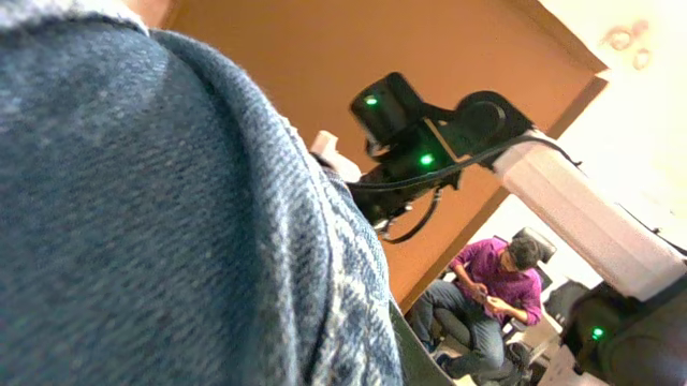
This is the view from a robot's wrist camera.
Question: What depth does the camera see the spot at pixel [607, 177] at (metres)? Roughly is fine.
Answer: 2.82 metres

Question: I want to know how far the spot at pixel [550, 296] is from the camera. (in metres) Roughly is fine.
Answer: 2.88 metres

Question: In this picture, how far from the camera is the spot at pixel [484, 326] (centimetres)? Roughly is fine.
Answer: 246 centimetres

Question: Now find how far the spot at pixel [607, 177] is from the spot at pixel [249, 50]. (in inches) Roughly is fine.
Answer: 123 inches

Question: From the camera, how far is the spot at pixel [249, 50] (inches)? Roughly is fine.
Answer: 30 inches

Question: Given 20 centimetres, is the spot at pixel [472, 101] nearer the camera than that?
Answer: nope

